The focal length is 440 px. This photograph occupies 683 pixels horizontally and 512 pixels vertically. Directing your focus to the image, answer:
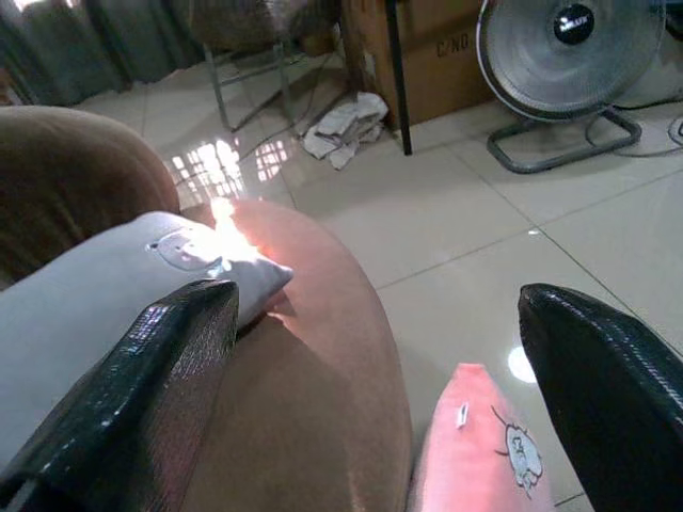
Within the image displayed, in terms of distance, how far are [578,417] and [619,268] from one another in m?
1.03

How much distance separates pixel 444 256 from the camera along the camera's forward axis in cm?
106.9

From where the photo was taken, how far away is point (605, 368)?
72mm

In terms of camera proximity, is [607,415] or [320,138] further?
[320,138]

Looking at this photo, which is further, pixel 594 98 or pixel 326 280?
pixel 594 98

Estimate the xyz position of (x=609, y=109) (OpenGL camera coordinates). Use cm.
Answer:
(81.5, 45.4, -133.2)

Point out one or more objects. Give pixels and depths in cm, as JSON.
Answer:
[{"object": "pink pillow", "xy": [480, 449], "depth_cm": 43.6}]

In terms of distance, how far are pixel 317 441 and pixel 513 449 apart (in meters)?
0.21

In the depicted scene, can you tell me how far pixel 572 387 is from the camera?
0.08m

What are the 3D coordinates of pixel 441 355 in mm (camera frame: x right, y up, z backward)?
(195, -201, -883)

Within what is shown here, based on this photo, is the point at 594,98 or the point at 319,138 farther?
the point at 319,138

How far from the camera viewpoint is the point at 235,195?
143.9 centimetres

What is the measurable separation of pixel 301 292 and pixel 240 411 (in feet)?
0.56

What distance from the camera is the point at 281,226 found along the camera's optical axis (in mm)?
713

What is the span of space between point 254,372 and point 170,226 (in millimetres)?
206

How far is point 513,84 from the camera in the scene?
1.17 meters

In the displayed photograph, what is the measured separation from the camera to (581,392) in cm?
7.9

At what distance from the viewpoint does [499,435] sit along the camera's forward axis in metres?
0.45
